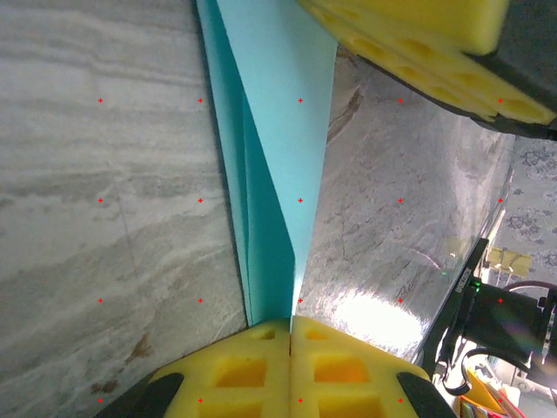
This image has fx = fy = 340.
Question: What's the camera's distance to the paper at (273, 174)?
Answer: approximately 7.9cm

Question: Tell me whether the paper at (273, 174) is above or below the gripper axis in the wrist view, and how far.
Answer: up by 4.5cm

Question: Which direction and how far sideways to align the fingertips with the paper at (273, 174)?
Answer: left by 0.3cm

